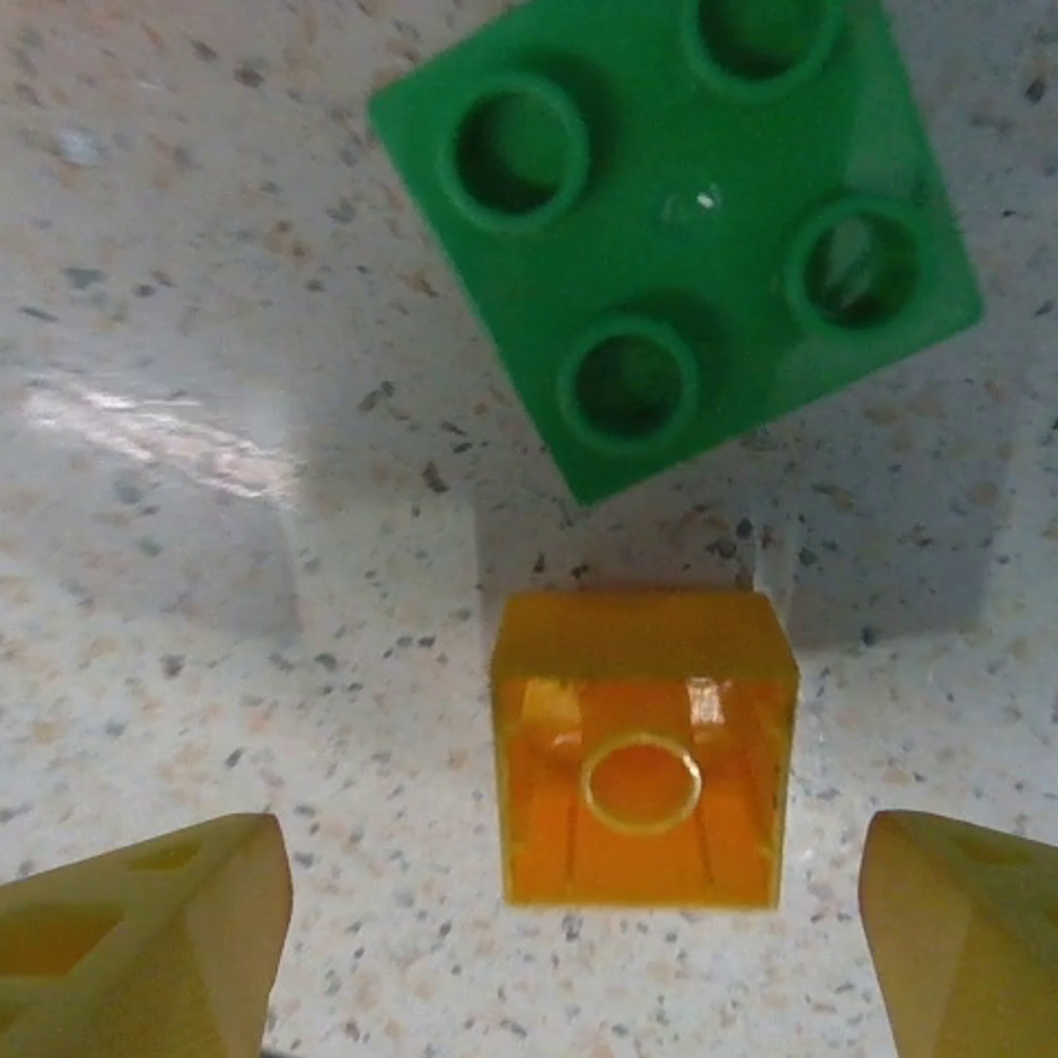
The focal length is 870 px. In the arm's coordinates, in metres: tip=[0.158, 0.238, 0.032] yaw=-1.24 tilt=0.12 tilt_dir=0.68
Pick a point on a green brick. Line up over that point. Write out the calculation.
Green brick: pixel (682, 199)
Spot straight below the gripper: (576, 810)
Gap right in the image ≈ 0.008 m
Gap up in the image ≈ 0.065 m
Image right, in the arm's axes = (cos(yaw), sin(yaw)) = (cos(-1.24), sin(-1.24)) = (0.325, -0.946)
Image up, in the arm's axes = (-sin(yaw), cos(yaw)) = (0.946, 0.325)
Move = gap right × image right + gap up × image up = 0.008 × (0.325, -0.946) + 0.065 × (0.946, 0.325) = (0.064, 0.014) m
New position = tip + move = (0.158, 0.238) + (0.064, 0.014) = (0.222, 0.252) m
Length of the move = √(0.064² + 0.014²) = 0.066 m
Lined up before the move (within 0.02 m)? 0.066 ≥ 0.02, so no
